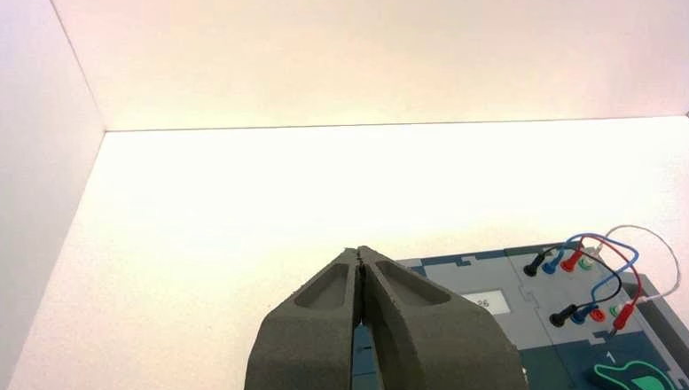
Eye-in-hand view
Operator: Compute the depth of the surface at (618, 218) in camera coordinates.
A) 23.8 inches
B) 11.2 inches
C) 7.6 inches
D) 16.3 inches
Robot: A) 23.8 inches
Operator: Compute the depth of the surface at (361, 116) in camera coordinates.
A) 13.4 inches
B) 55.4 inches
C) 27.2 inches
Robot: C) 27.2 inches
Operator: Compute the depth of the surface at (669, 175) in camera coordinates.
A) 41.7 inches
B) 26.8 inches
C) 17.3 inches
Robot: B) 26.8 inches
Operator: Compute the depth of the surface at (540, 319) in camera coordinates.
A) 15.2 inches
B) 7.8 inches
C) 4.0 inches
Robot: A) 15.2 inches
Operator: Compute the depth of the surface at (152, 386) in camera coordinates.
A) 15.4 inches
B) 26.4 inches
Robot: A) 15.4 inches
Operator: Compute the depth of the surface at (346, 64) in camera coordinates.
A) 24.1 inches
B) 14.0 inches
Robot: A) 24.1 inches
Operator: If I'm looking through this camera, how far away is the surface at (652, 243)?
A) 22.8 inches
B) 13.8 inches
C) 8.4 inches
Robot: A) 22.8 inches
